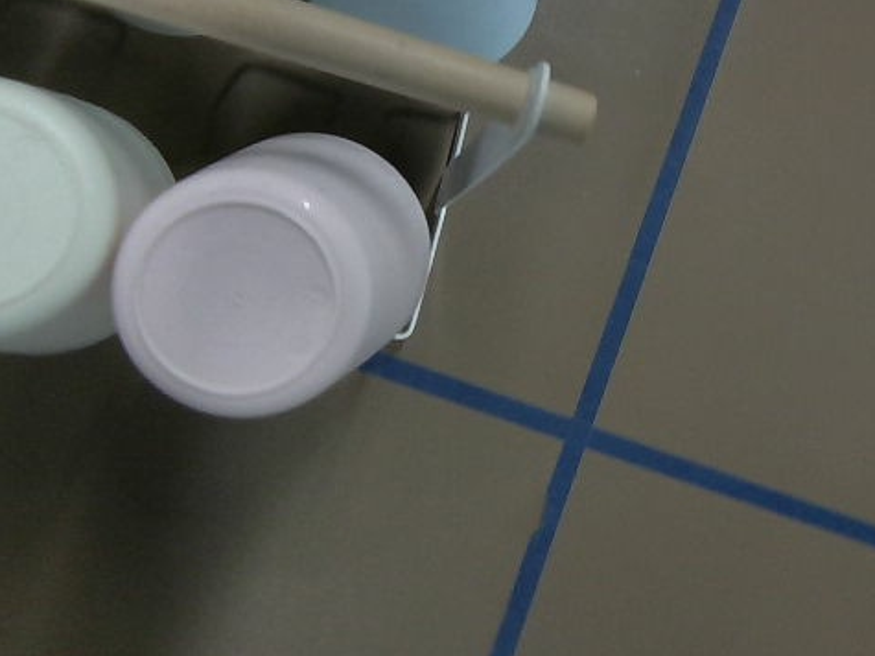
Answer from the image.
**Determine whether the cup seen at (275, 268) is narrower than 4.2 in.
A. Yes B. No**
A.

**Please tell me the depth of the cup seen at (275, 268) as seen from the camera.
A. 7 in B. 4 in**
A.

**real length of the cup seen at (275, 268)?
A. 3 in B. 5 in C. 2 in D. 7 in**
A.

